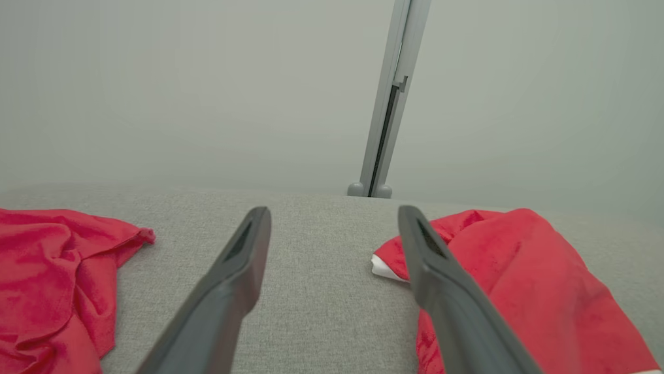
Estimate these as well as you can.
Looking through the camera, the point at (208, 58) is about 63.9 cm away.
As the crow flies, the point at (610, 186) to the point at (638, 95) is 25.4 cm.
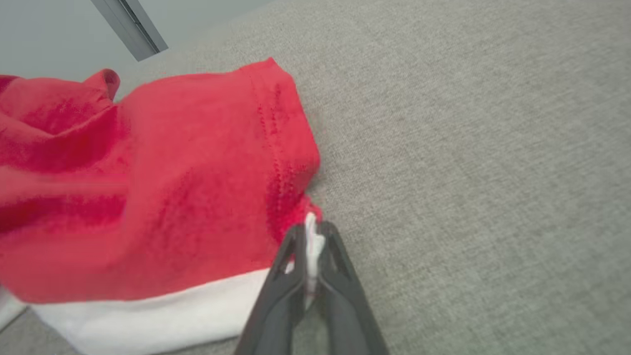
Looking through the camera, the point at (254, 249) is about 10.5 cm away.
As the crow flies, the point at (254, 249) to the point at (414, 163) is 6.8 cm.
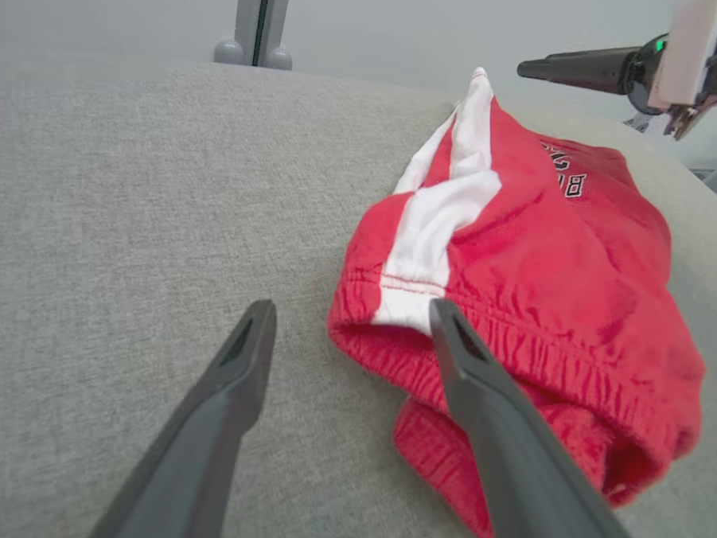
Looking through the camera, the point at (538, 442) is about 6.4 cm away.
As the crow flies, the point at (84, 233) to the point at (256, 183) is 7.8 cm.
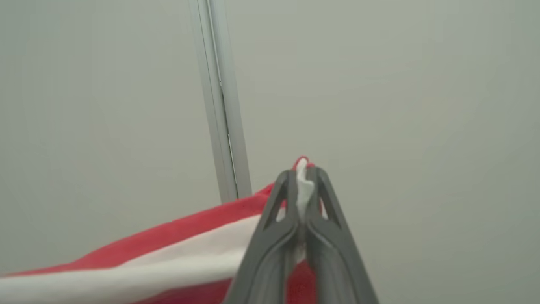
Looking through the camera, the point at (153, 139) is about 71.8 cm away.
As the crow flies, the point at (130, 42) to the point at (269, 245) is 74.4 cm.
